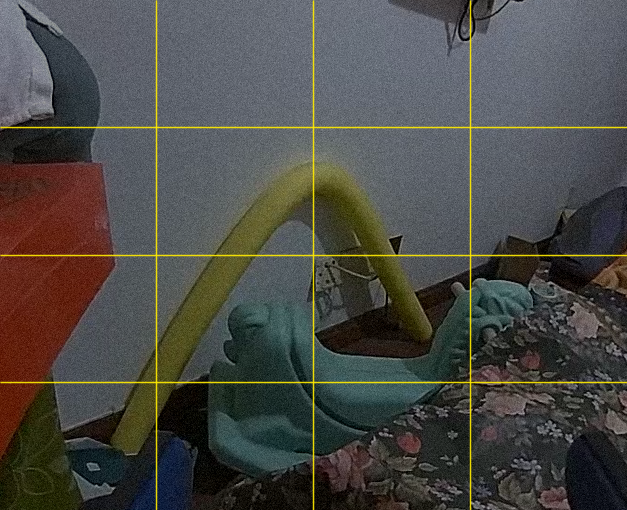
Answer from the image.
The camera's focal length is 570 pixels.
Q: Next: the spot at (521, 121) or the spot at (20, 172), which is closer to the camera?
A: The spot at (20, 172).
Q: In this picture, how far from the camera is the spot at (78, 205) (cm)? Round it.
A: About 37 cm.
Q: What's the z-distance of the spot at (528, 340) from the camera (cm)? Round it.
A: About 70 cm.
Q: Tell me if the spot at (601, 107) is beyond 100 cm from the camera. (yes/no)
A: Yes.
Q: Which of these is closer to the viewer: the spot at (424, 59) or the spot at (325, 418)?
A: The spot at (325, 418).
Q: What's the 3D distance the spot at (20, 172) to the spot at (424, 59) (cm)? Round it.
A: About 106 cm.
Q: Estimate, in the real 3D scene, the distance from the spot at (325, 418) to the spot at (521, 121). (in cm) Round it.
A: About 120 cm.
